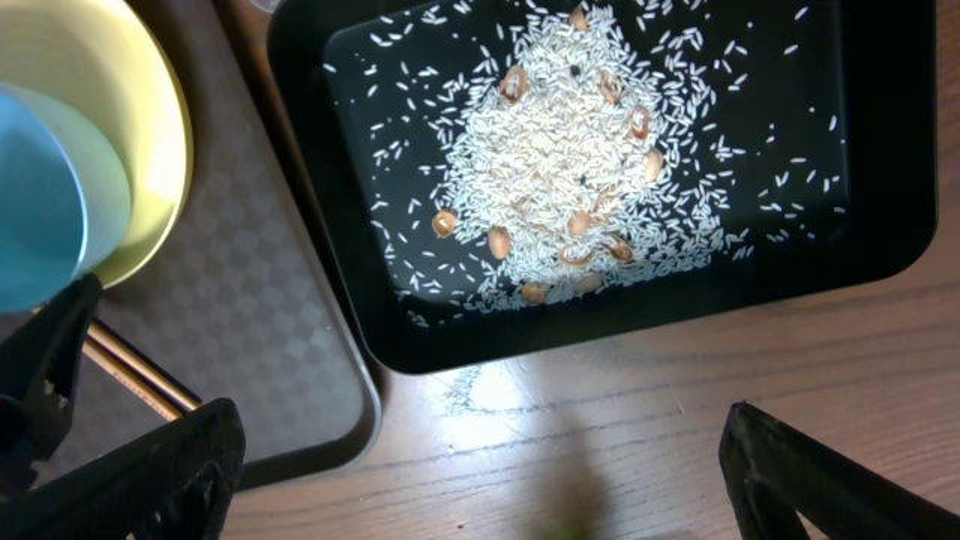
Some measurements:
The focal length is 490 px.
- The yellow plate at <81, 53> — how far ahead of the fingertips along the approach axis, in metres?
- Roughly 0.204 metres
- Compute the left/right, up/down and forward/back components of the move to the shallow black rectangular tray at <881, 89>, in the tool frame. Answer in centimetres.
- 18.5 centimetres to the right; 5.4 centimetres up; 16.4 centimetres forward
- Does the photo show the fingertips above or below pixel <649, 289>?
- Below
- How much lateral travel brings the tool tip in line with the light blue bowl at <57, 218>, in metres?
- 0.233 metres to the left
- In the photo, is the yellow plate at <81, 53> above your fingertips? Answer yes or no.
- Yes
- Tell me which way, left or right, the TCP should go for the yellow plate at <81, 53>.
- Left
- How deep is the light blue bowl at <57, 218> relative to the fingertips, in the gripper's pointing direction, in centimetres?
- Roughly 18.1 centimetres
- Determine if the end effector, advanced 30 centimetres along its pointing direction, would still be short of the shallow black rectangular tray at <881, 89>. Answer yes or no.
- No
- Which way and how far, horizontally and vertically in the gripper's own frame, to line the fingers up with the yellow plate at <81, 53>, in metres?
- 0.208 metres to the left; 0.068 metres up
